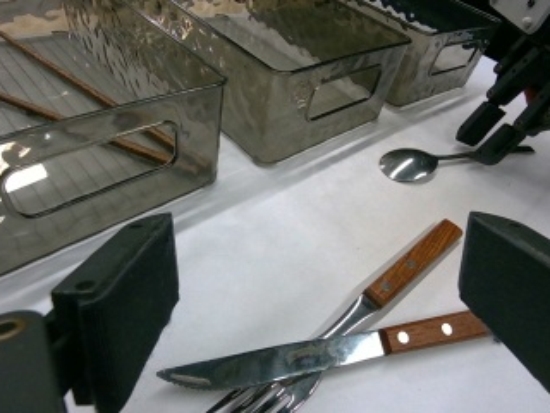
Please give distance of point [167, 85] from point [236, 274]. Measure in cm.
Somewhere around 14.2cm.
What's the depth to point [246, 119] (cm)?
26.5cm from the camera.
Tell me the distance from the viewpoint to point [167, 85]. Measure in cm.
About 26.1cm from the camera.
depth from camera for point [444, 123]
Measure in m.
0.374m, roughly.
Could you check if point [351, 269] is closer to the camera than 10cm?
no
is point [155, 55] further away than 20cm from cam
yes
